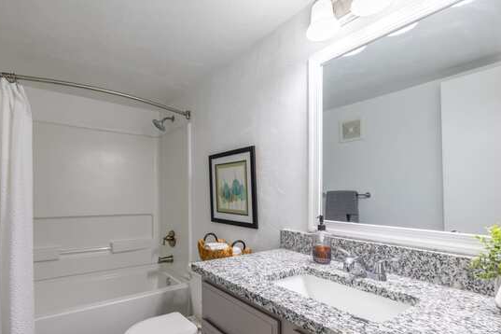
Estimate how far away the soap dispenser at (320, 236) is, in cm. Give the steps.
Edge pixels: (321, 214), (321, 264)
Actual size ≈ 22.4 cm
Apparent size = 264 - 214 = 50 px
Focal length ≈ 260 px
Distance = focal length * actual size / apparent size = 260 * 22.4 / 50 = 116.5 cm
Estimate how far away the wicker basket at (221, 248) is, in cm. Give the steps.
Edge pixels: (199, 256), (251, 249)
Actual size ≈ 31.6 cm
Apparent size = sqrt((251 - 199)^2 + (256 - 249)^2) = 52 px
Distance = focal length * actual size / apparent size = 260 * 31.6 / 52 = 158.0 cm
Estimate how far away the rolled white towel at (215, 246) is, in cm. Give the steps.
Edge pixels: (204, 246), (229, 246)
Actual size ≈ 15.1 cm
Apparent size = 229 - 204 = 25 px
Distance = focal length * actual size / apparent size = 260 * 15.1 / 25 = 157.0 cm
